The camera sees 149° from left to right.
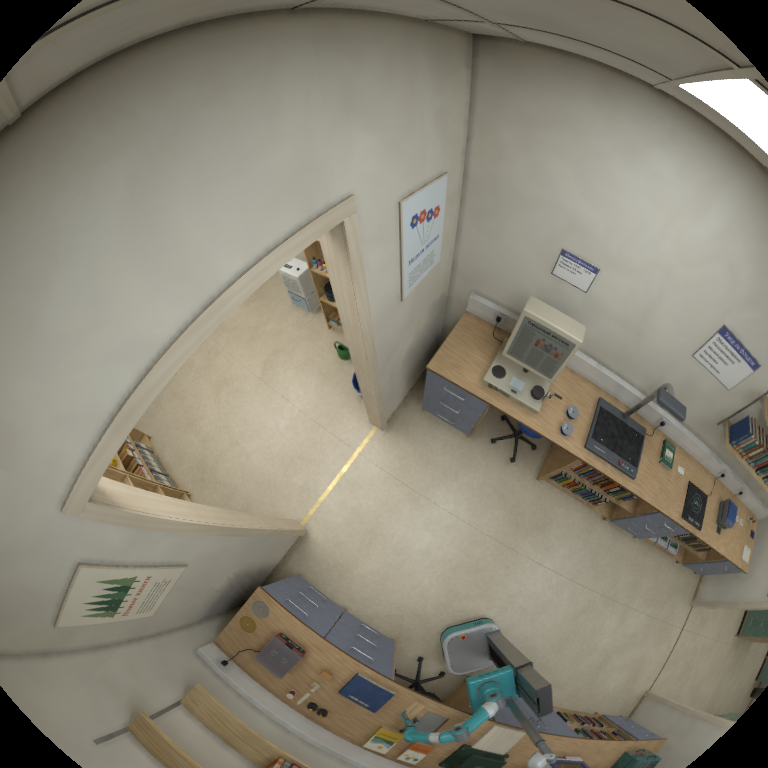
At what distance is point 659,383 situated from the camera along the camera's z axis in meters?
1.44

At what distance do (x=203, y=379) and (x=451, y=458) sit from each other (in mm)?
2926

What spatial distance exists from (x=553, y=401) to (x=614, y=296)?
83.2 cm

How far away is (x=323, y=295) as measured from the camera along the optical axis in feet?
9.32

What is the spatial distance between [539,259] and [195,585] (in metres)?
2.73

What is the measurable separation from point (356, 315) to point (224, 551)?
1.41 m

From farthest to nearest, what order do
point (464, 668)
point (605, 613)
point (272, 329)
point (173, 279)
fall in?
point (272, 329) → point (605, 613) → point (464, 668) → point (173, 279)

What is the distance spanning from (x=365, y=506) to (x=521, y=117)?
288.7 cm

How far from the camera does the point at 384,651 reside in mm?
1461

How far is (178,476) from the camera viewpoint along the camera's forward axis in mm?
2543

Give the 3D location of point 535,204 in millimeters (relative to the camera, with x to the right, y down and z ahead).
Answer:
(821, -973, 1242)

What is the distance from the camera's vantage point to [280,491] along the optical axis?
2470mm

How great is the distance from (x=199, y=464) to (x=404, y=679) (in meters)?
2.85

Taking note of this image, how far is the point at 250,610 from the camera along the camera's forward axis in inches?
50.66

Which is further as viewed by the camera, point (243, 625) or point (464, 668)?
point (464, 668)

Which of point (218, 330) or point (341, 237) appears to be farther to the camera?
point (218, 330)

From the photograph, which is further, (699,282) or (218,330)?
(218,330)

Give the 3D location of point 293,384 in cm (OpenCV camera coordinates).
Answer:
(-94.7, 0.5, 298.1)

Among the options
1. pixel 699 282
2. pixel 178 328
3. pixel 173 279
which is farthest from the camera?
pixel 699 282

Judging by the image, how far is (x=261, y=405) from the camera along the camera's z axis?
113.71 inches

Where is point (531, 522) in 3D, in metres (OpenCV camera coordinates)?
(1.314, 1.234, 2.196)

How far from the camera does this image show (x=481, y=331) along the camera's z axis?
211.1 centimetres

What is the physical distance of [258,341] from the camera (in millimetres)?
3285
